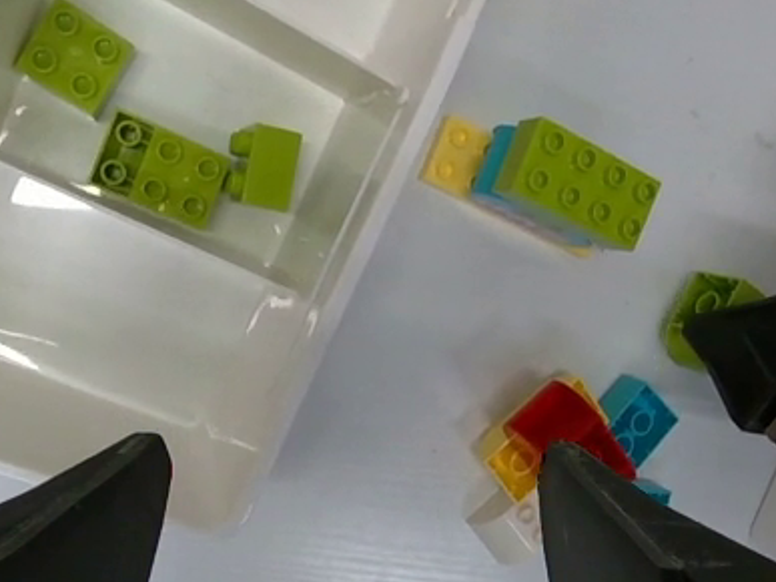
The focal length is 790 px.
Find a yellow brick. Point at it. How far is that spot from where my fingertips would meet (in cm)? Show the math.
Where the fingertips would meet: at (342, 456), depth: about 14.9 cm
Yellow brick: at (452, 165), depth: about 36.3 cm
Forward = object depth - fingertip depth = 36.3 - 14.9 = 21.4 cm
Right of the fingertips: about 4.2 cm
Down from the fingertips: about -11.0 cm
Distance = sqrt(forward^2 + right^2 + down^2) = sqrt(21.4^2 + 4.2^2 + (-11.0)^2) = 24.4 cm
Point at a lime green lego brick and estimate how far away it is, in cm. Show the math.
Pixel: (75, 55)
Opposite edges: (53, 93), (98, 22)
Size in pixels = sqrt((98 - 53)^2 + (93 - 22)^2) = 84 px
Real size: about 3.2 cm
Distance from the camera = focal length * real size / size in pixels = 790 * 3.2 / 84 = 30.1 cm
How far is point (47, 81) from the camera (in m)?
0.292
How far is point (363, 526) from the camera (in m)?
0.391
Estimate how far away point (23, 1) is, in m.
0.268
